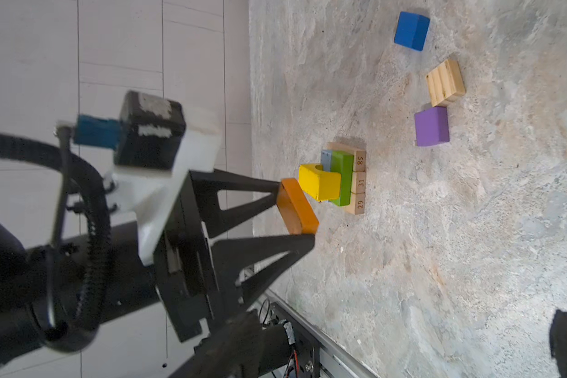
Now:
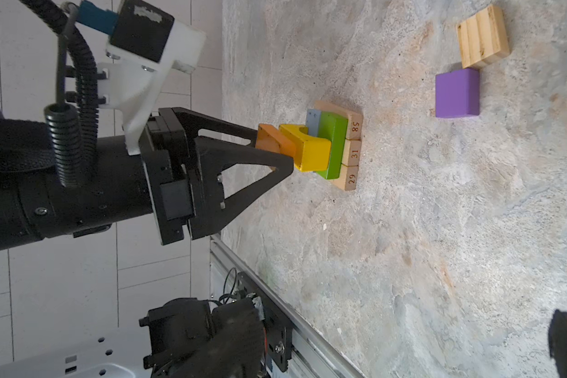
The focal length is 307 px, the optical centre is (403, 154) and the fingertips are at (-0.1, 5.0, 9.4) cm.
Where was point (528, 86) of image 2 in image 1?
[480, 115]
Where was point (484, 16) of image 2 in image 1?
[443, 68]
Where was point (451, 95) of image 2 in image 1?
[427, 128]
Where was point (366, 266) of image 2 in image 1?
[377, 279]
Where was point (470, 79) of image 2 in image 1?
[439, 115]
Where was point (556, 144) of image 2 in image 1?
[503, 157]
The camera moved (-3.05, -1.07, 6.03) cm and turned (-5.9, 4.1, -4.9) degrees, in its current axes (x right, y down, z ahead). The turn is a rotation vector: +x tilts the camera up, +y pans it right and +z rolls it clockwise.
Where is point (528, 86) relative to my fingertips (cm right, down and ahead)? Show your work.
Match in image 1: (480, 115)
Lens distortion: small
With the camera's turn undone = (480, 115) rotated by (5.9, -4.1, 4.9) degrees = (463, 89)
Parallax in x = 463 - 528 = -65 px
Pixels from centre = 463 - 403 = 60 px
Depth = (focal length · move right - pixels from centre · move ahead) / parallax = (307 · (-3.05) - 60 · 6.03) / (-65) = (-936.35 - 361.8) / (-65) = -1298.15 / (-65) = 20.0 cm
Right of the camera ≈ 8.1 cm
Down from the camera ≈ -4.2 cm
From the fingertips = (right, down, depth) - fingertips = (8.1, -4.2, 20.0) - (-0.1, 5.0, 9.4) = (8.2, -9.2, 10.6) cm
Between the fingers? no
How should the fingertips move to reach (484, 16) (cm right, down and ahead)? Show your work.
Match in image 1: (443, 68)
Lens distortion: small
With the camera's turn undone = (443, 68) rotated by (5.9, -4.1, 4.9) degrees = (431, 37)
Parallax in x = 431 - 484 = -53 px
Pixels from centre = 431 - 403 = 28 px
Depth = (focal length · move right - pixels from centre · move ahead) / parallax = (307 · (-3.05) - 28 · 6.03) / (-53) = (-936.35 - 168.84) / (-53) = -1105.19 / (-53) = 20.9 cm
Right of the camera ≈ 5.5 cm
Down from the camera ≈ -8.8 cm
From the fingertips = (right, down, depth) - fingertips = (5.5, -8.8, 20.9) - (-0.1, 5.0, 9.4) = (5.6, -13.8, 11.5) cm
Between the fingers? no
